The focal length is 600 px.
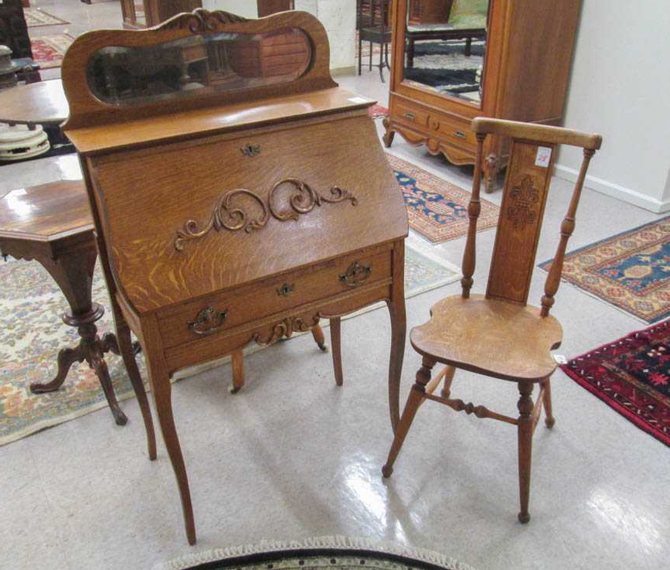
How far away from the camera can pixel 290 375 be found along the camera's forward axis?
230 cm

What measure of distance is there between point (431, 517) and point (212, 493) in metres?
0.65

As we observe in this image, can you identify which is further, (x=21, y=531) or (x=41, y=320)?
(x=41, y=320)

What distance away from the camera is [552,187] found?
3895 mm

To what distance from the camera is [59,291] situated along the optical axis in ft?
9.18

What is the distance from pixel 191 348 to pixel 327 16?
18.5 feet

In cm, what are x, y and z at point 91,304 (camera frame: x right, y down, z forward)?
(-83, 7, 205)

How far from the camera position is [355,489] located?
5.91 feet

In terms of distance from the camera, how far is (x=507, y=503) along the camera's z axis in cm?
175

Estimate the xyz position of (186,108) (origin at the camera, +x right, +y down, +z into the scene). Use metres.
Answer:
(-0.37, -0.44, 1.51)

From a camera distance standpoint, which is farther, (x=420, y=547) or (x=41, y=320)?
(x=41, y=320)

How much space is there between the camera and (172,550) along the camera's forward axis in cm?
163

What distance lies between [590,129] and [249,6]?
4262mm

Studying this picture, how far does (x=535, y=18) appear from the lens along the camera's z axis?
3.39 m

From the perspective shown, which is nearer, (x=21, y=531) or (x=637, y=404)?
(x=21, y=531)

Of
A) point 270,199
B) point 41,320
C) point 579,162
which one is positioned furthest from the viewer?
point 579,162

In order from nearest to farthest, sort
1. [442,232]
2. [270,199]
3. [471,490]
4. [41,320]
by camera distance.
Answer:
[270,199] < [471,490] < [41,320] < [442,232]

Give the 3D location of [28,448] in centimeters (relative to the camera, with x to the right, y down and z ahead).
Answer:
(-100, 53, 196)

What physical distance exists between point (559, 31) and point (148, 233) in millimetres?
3152

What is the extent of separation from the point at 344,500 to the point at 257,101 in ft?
3.79

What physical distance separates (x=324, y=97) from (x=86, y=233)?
797 mm

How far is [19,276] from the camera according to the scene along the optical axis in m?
2.94

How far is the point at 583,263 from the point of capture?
9.83 ft
